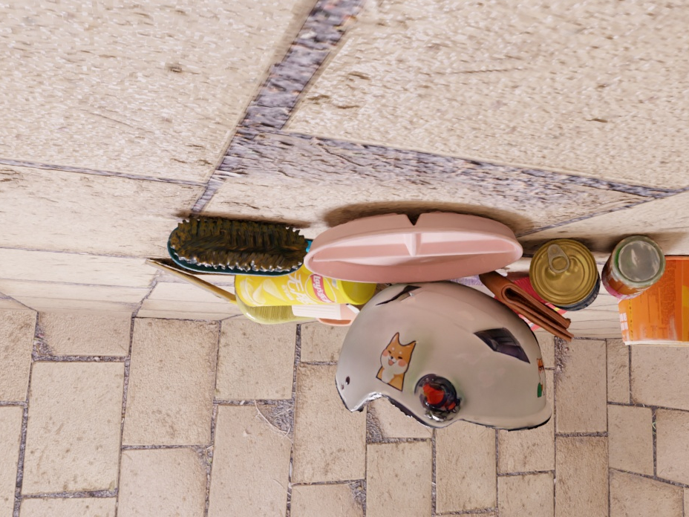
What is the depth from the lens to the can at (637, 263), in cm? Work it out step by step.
Opposite edges: (604, 286), (659, 246)
Actual size parallel to the image plane ≈ 7.9 cm
Apparent size = √((659 - 604)² + (286 - 246)²) = 68 px
Focal length ≈ 680 px
Depth = focal length × actual size / apparent size = 680 × 7.9 / 68 = 79.0 cm
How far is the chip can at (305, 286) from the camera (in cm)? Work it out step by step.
Opposite edges: (234, 287), (376, 284)
Actual size parallel to the image plane ≈ 19.4 cm
Apparent size = √((376 - 234)² + (287 - 284)²) = 142 px
Depth = focal length × actual size / apparent size = 680 × 19.4 / 142 = 92.9 cm
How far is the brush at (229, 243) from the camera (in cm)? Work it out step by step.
Opposite edges: (167, 241), (307, 252)
Actual size parallel to the image plane ≈ 14.9 cm
Apparent size = √((307 - 167)² + (252 - 241)²) = 140 px
Depth = focal length × actual size / apparent size = 680 × 14.9 / 140 = 72.4 cm
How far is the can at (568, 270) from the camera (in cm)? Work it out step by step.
Opposite edges: (564, 238), (564, 310)
Actual size parallel to the image plane ≈ 8.5 cm
Apparent size = 310 - 238 = 72 px
Depth = focal length × actual size / apparent size = 680 × 8.5 / 72 = 80.3 cm
